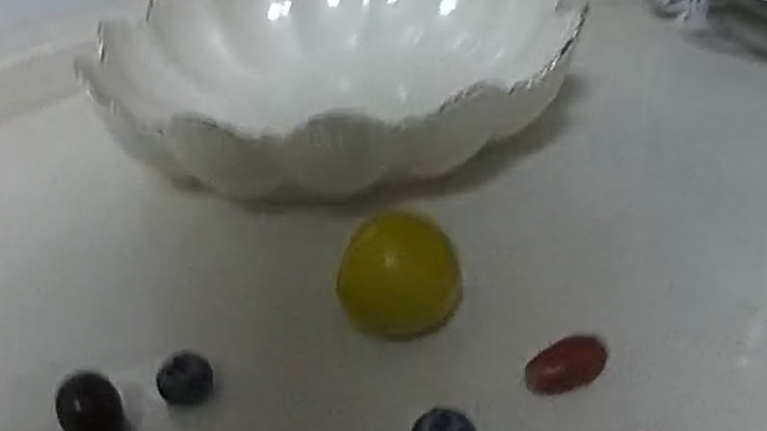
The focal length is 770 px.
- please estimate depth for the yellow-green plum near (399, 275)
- Maybe 279 millimetres.
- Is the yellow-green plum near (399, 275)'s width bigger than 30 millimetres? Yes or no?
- yes
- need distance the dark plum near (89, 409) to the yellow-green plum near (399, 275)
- I get 125 millimetres.
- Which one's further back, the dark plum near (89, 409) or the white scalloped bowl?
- The white scalloped bowl is deeper.
